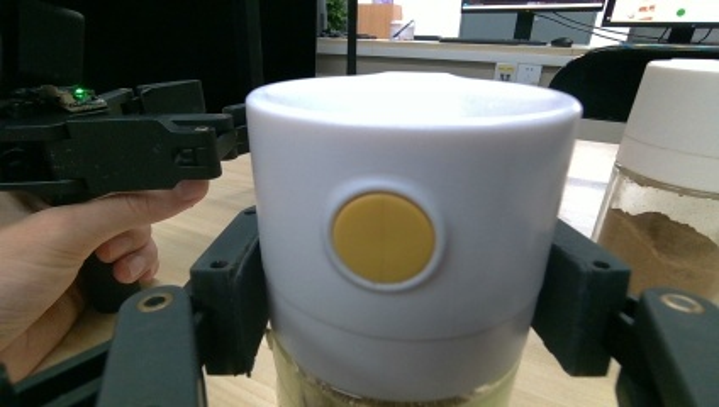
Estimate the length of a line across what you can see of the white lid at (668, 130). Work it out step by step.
Actual size ≈ 5.4 cm
Edge pixels: (668, 60), (668, 183)
Size in the image = 183 − 60 = 123 px
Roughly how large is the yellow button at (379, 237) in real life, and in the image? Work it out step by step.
Actual size ≈ 1.6 cm
Edge pixels: (333, 237), (434, 237)
Size in the image = 434 − 333 = 101 px
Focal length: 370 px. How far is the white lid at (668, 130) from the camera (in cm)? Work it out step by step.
Depth = focal length × actual size ÷ size in the image = 370 × 5.4 ÷ 123 = 16.2 cm
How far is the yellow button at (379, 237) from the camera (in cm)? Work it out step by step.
Depth = focal length × actual size ÷ size in the image = 370 × 1.6 ÷ 101 = 5.9 cm
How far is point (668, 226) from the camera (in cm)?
16.7
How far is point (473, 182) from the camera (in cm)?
5.3
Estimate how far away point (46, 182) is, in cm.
13.8
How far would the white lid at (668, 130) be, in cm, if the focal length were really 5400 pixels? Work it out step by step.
Depth = focal length × actual size ÷ size in the image = 5400 × 5.4 ÷ 123 = 237.1 cm
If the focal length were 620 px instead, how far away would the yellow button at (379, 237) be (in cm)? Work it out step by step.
Depth = focal length × actual size ÷ size in the image = 620 × 1.6 ÷ 101 = 9.8 cm
